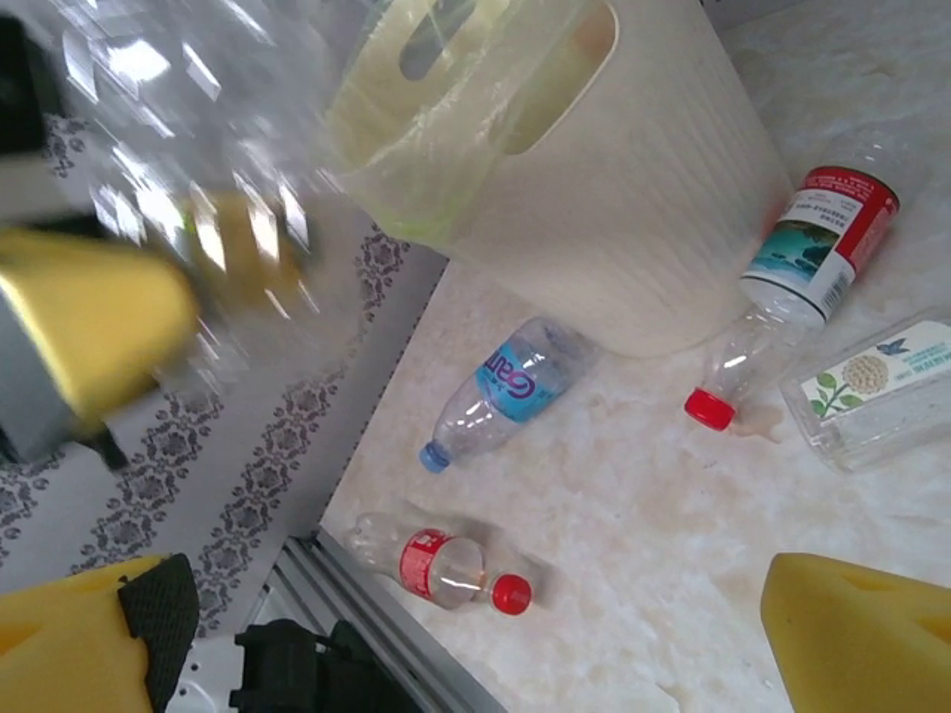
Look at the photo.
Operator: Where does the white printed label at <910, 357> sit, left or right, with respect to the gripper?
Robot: I'm going with right.
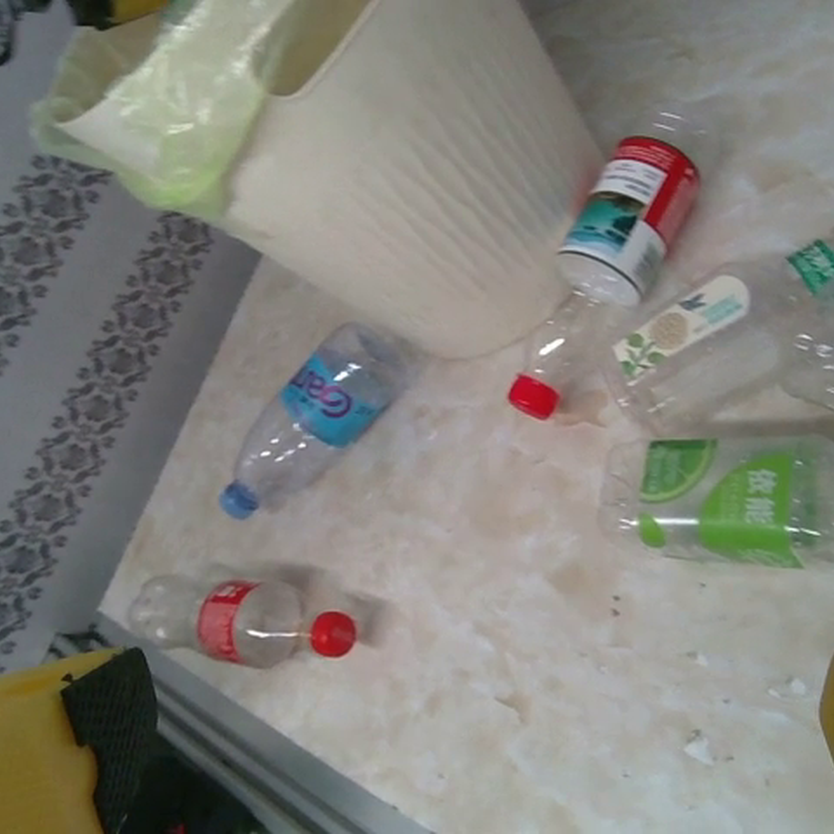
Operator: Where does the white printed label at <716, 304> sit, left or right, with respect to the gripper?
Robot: I'm going with right.
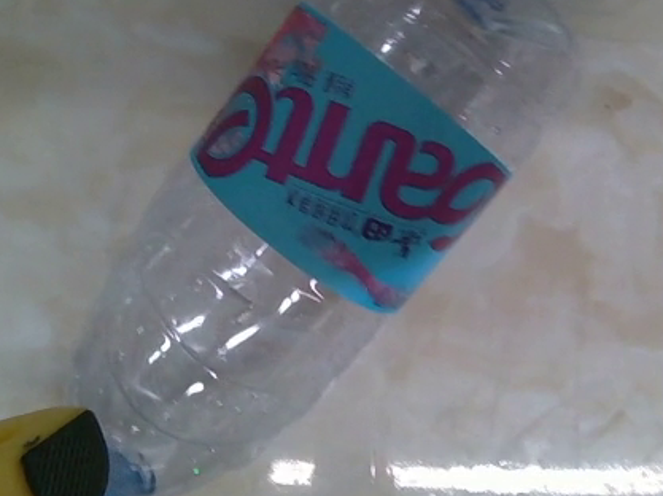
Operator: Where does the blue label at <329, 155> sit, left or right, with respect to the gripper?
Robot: I'm going with left.
